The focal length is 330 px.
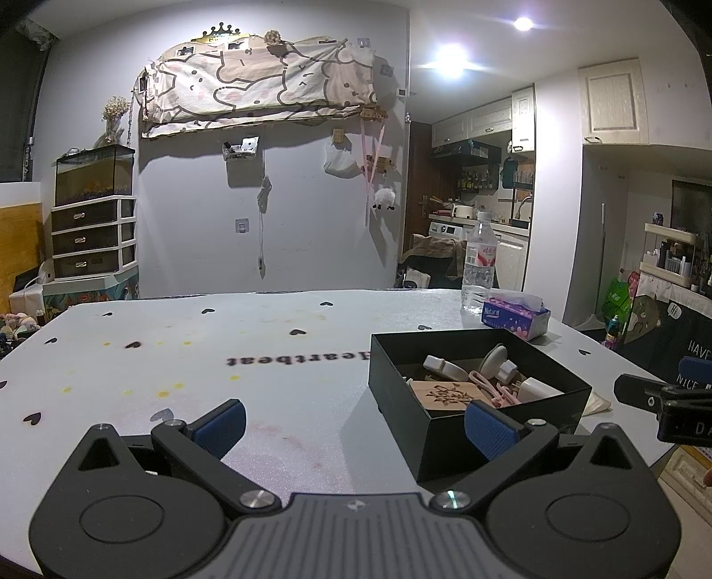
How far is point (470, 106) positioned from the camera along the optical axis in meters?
2.341

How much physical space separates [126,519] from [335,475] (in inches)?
9.36

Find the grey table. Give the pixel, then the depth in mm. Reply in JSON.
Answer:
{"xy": [187, 356], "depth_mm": 448}

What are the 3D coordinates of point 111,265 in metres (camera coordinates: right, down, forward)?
(-0.873, -0.213, 0.945)

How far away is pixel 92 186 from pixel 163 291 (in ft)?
1.792

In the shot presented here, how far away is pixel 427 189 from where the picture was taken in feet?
11.060

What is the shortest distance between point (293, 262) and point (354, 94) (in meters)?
0.737

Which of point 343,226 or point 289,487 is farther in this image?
point 343,226

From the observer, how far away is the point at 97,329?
1.675 feet

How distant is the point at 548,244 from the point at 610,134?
0.816 meters

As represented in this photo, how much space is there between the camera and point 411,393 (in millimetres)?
270

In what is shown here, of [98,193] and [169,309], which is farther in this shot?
[98,193]

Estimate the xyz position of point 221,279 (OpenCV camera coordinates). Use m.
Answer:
(-0.546, -0.186, 1.275)

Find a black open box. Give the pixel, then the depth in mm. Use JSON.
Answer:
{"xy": [401, 383], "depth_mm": 293}

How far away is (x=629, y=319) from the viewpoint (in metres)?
1.296

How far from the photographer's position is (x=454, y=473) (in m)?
0.263

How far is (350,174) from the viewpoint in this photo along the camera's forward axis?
124.0cm

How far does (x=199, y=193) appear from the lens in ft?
3.739
